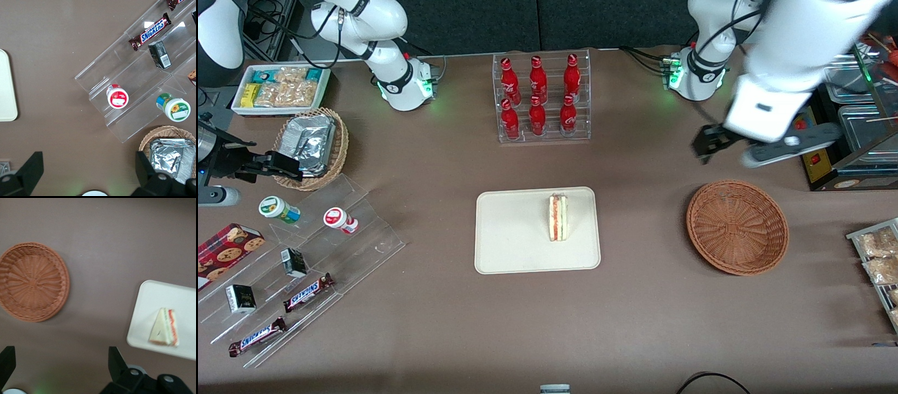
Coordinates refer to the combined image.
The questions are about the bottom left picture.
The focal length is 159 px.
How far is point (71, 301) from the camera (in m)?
0.631
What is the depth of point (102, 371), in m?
0.658
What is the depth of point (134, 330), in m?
0.623
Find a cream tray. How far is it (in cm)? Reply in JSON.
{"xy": [184, 300], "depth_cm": 59.3}
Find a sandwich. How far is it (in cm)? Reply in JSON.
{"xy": [163, 328], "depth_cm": 54.6}
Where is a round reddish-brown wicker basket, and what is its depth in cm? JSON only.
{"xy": [30, 281], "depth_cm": 62.2}
